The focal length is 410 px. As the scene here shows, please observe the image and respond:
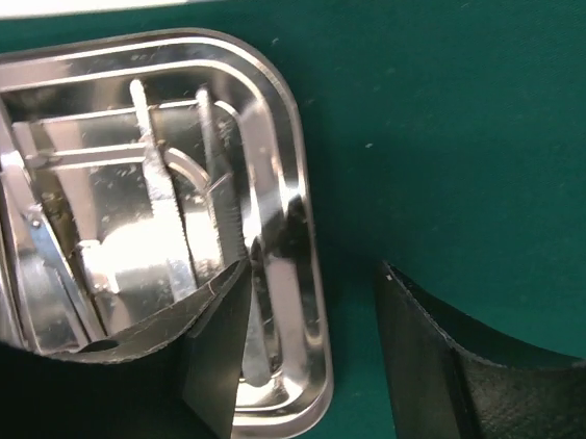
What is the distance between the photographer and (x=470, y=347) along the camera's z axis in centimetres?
7.1

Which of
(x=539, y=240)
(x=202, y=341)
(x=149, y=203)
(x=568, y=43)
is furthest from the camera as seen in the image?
(x=149, y=203)

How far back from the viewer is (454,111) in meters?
0.13

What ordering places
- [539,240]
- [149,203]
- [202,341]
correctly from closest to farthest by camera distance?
1. [202,341]
2. [539,240]
3. [149,203]

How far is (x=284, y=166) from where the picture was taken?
14.4cm

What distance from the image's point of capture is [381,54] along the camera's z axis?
0.13 m

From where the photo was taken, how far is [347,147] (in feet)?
0.46

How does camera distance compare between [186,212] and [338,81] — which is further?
[186,212]

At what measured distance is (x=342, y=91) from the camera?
5.33 inches

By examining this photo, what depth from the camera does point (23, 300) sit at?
7.28 inches

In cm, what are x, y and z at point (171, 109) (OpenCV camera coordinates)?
(-4.3, -3.9, 14.8)

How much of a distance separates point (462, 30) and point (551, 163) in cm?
5.3

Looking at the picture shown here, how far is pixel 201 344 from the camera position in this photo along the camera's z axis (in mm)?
86

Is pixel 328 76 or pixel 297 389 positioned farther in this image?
pixel 297 389

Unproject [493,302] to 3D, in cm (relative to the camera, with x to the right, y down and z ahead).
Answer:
(7.6, 3.2, 15.1)

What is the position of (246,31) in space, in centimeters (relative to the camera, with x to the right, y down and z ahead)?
(-1.5, -6.2, 13.5)

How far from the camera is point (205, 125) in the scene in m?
0.15

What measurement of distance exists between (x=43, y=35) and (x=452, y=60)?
0.14 metres

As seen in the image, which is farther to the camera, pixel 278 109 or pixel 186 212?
pixel 186 212

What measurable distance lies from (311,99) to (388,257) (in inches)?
2.51

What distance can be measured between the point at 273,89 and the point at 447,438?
0.11m

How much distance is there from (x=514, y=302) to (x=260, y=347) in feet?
0.34
